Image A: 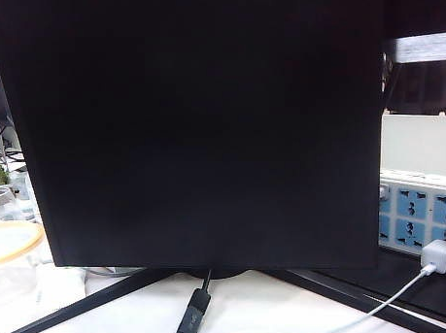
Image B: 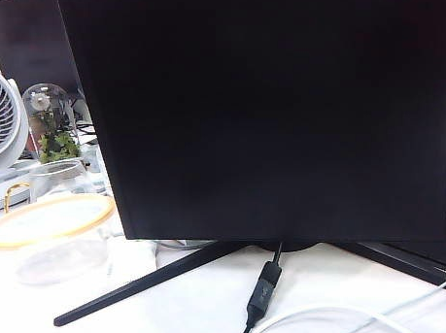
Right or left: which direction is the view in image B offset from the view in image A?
left
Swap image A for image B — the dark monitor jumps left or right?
right
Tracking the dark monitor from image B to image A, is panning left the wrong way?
no
